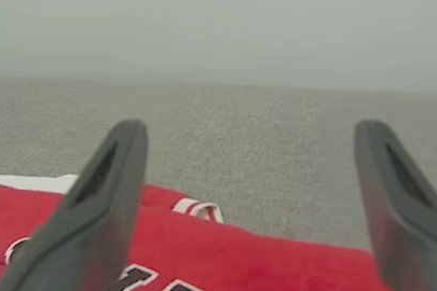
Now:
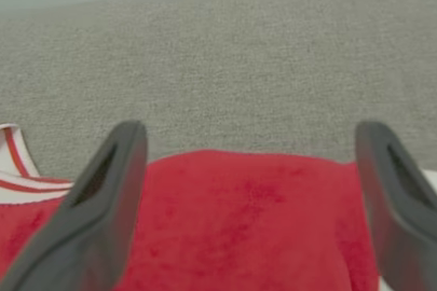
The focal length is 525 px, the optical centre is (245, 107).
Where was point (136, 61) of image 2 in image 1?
[309, 160]
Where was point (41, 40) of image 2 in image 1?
[218, 122]
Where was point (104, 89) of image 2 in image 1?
[284, 183]
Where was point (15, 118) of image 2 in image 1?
[208, 195]
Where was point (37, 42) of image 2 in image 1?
[214, 123]
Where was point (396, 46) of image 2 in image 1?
out of view
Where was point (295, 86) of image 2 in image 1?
out of view
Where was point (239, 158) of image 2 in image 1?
out of view
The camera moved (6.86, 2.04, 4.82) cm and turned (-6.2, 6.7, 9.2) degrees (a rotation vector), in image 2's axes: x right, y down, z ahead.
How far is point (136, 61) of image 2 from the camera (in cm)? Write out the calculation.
Match in image 1: (309, 160)
Lens distortion: small
With the camera's turn undone = (309, 160) rotated by (6.2, -6.7, -9.2) degrees = (250, 97)
Disparity in x = 250 − 136 = 114 px
Pixels from centre = 250 − 245 = 5 px
Depth = (focal length × move right − pixels from centre × move ahead) / disparity = (525 × 6.86 − 5 × 4.82) / 114 = (3601.5 − 24.1) / 114 = 3577.4 / 114 = 31.4 cm
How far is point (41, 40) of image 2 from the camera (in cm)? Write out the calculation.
Match in image 1: (218, 122)
Lens distortion: small
With the camera's turn undone = (218, 122) rotated by (6.2, -6.7, -9.2) degrees = (154, 74)
Disparity in x = 154 − 41 = 113 px
Pixels from centre = 154 − 245 = -91 px
Depth = (focal length × move right − pixels from centre × move ahead) / disparity = (525 × 6.86 − (-91) × 4.82) / 113 = (3601.5 − (-438.62)) / 113 = 4040.12 / 113 = 35.8 cm
